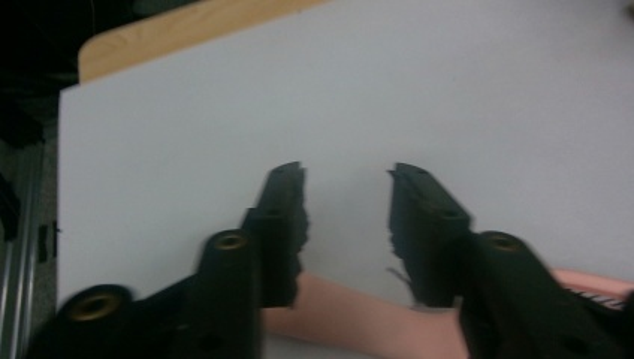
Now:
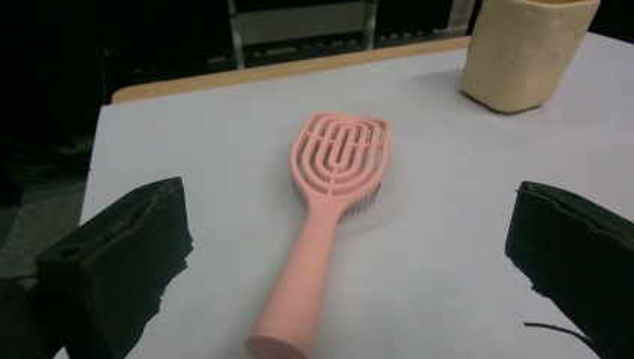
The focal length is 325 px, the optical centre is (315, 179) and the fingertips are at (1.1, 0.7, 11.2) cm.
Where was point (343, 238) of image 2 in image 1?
out of view
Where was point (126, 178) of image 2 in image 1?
[111, 249]
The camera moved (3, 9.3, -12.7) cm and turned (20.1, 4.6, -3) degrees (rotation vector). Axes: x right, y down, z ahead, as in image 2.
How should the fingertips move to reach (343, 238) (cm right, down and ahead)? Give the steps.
Match in image 1: out of view, so can't triangulate
Estimated depth ≈ 22.6 cm
Right of the camera = (x - centre x) * depth / focal length = (343 - 315) * 22.6 / 325 = 1.9 cm
Down from the camera = (y - centre y) * depth / focal length = (238 - 179) * 22.6 / 325 = 4.1 cm
From the fingertips = (right, down, depth) - fingertips = (1.9, 4.1, 22.6) - (1.1, 0.7, 11.2) = (0.8, 3.4, 11.4) cm
Between the fingers? no
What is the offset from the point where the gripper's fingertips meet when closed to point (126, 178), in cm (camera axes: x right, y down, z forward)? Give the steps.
Match in image 1: (111, 249)
Lens distortion: small
With the camera's turn undone = (111, 249) rotated by (-20.1, -4.6, 3) degrees = (29, 379)
Shift in y = 379 - 178 = 201 px
Pixels from centre = 379 - 179 = 200 px
Depth = (focal length * move down - pixels from centre * move ahead) / shift = (325 * 9.3 - 200 * (-12.7)) / 201 = (3022.5 - (-2540)) / 201 = 5562.5 / 201 = 27.7 cm
Right of the camera ≈ -16.3 cm
Down from the camera ≈ -0.1 cm
From the fingertips = (right, down, depth) - fingertips = (-16.3, -0.1, 27.7) - (1.1, 0.7, 11.2) = (-17.4, -0.8, 16.5) cm
Between the fingers? no
